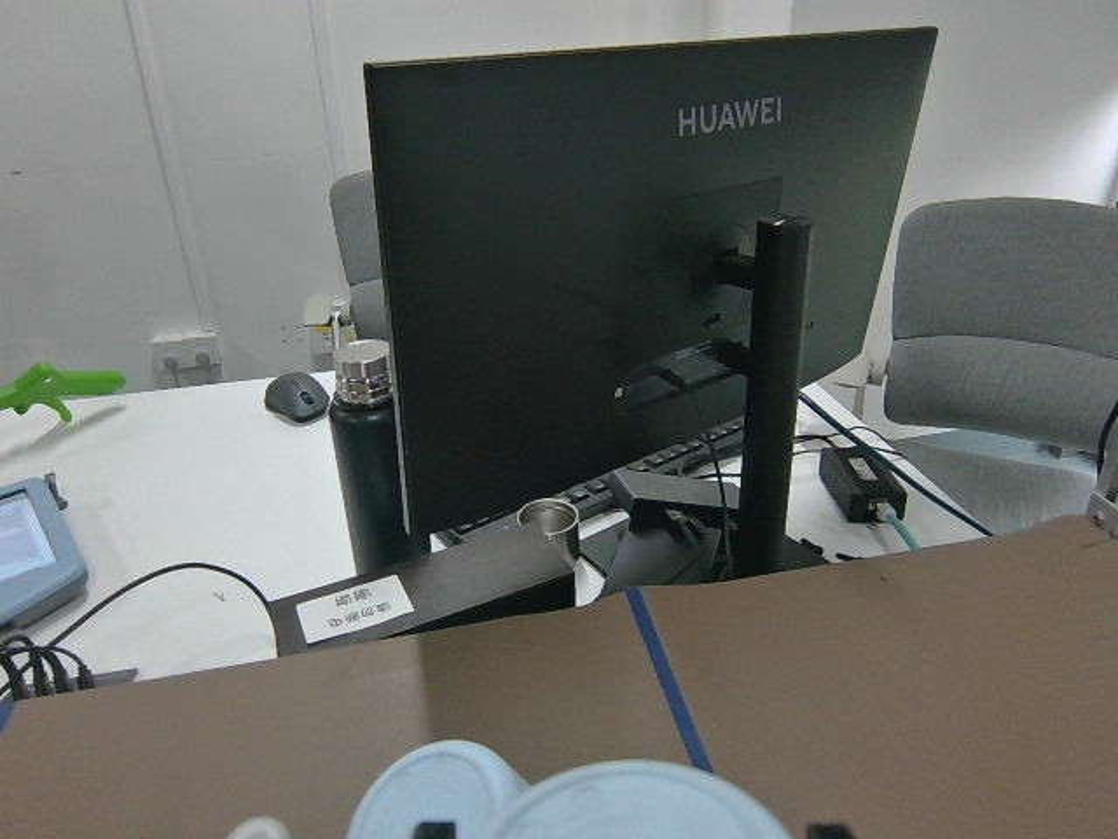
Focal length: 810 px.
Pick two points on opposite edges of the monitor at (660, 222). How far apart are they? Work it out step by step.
Real size ≈ 31.3 cm
Edges: (649, 45), (674, 441)
Size in the image = √((674 − 649)² + (441 − 45)²) = 397 px
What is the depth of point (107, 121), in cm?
201.4
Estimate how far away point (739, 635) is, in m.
0.53
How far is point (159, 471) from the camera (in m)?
0.93
